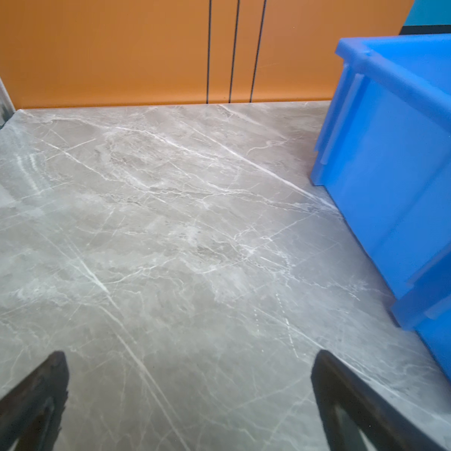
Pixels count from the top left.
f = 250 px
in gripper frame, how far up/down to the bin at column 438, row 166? Up 2 inches.
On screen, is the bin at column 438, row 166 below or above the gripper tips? Above.
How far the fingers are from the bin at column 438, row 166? ~6 inches.
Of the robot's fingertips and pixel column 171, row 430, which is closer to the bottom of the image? Pixel column 171, row 430.
